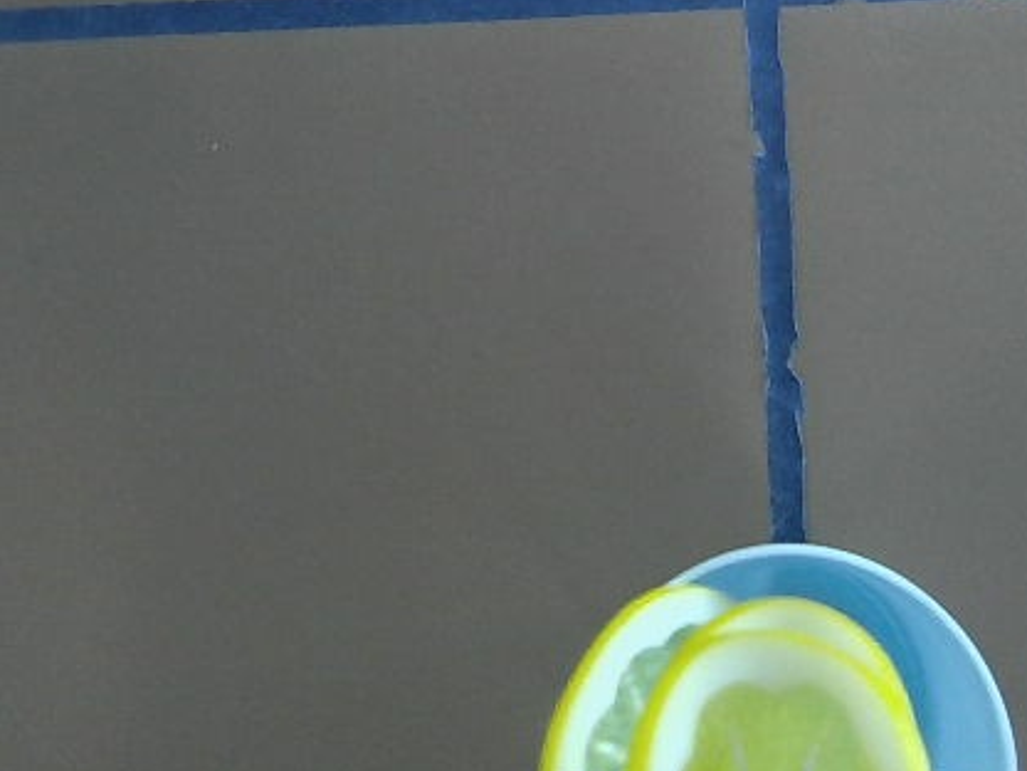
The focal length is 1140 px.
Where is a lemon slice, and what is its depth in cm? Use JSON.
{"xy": [764, 725], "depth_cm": 15.0}
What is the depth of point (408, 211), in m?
0.31
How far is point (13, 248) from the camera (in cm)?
31.1
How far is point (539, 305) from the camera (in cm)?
30.5
